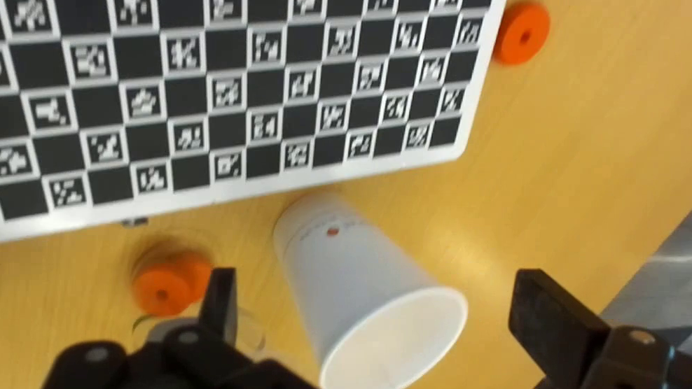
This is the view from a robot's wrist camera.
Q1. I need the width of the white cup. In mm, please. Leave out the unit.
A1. 73

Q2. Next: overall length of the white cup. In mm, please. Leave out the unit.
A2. 116

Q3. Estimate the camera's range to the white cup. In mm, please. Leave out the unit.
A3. 270

